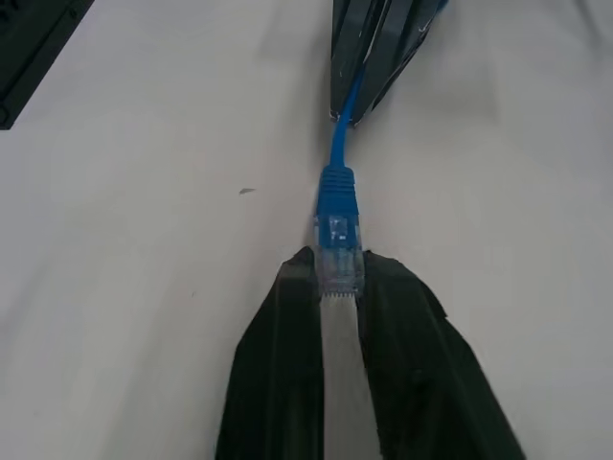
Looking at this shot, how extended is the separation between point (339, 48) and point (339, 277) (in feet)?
0.25

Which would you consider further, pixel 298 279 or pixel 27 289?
pixel 27 289

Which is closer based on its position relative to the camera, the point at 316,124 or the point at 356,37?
the point at 356,37

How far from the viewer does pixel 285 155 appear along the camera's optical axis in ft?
0.47

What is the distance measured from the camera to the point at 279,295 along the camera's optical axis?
0.07m

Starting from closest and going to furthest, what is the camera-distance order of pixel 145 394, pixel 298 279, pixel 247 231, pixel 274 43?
pixel 298 279, pixel 145 394, pixel 247 231, pixel 274 43

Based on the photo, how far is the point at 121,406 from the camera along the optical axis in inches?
4.17

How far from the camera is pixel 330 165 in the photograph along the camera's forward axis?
0.11 meters

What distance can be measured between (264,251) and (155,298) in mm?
38

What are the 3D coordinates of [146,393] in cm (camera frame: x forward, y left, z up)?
(10.7, 4.6, -4.6)

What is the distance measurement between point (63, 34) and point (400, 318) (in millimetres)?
226

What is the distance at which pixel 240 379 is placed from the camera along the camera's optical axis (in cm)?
6.1

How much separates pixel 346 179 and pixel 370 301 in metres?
0.04

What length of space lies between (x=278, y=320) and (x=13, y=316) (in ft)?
0.34

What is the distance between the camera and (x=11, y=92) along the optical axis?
169 millimetres

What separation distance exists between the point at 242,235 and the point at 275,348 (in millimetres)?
68

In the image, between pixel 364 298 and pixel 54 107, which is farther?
pixel 54 107

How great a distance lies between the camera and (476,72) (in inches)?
6.57

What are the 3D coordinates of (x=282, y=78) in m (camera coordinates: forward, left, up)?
(0.164, 0.011, 0.067)

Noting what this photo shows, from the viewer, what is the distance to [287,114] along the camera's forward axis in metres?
0.15

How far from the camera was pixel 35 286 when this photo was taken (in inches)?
4.91

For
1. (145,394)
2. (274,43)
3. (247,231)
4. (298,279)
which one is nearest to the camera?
(298,279)

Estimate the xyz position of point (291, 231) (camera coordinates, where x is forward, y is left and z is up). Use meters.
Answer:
(0.127, 0.005, 0.000)
